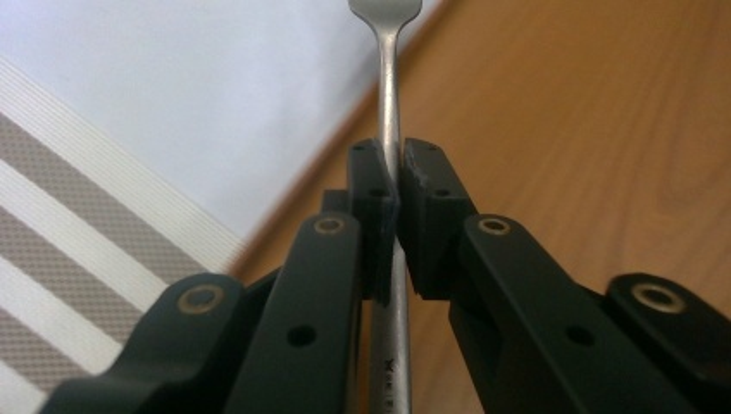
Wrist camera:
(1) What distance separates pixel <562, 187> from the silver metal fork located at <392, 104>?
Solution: 83 mm.
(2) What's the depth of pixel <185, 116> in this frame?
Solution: 133 mm.
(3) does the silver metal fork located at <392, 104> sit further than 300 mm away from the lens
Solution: Nope.
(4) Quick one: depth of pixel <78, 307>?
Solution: 118 mm.
